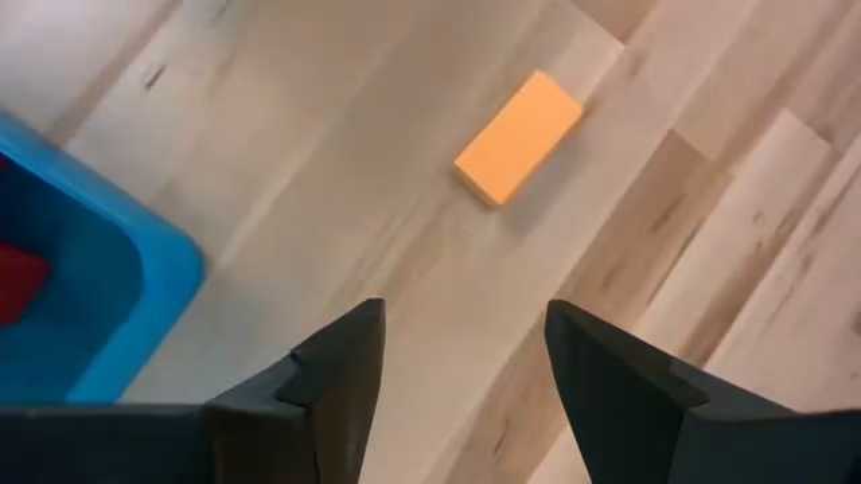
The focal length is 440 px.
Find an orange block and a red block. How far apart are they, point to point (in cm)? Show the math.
Orange block: at (503, 155), depth ≈ 19.6 cm
Red block: at (24, 269), depth ≈ 17.5 cm
Offset in the image plane ≈ 20.4 cm
Depth offset = 19.6 − 17.5 = 2.1 cm
Distance = √(offset in the image plane² + depth offset²) = √(20.4² + 2.1²) = 20.5 cm
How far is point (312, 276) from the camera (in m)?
0.200
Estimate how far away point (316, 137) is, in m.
0.201
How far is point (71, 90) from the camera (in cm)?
19.0
